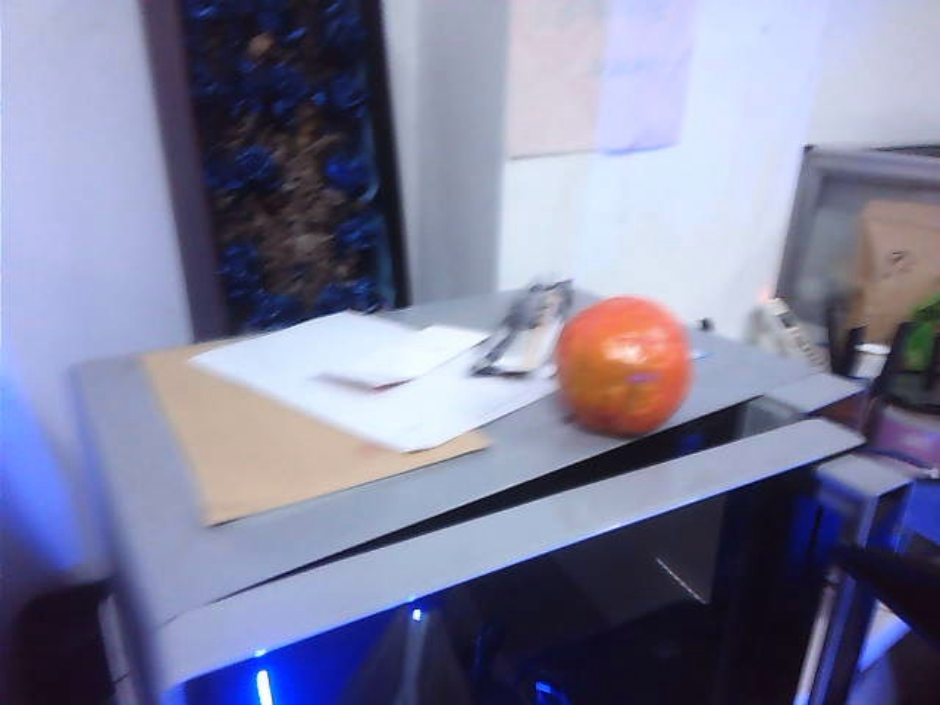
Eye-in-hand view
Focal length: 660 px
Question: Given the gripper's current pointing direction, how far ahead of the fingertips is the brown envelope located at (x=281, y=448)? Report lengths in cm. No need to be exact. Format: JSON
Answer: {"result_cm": 21}

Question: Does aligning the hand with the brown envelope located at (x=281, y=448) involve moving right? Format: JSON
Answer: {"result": false}

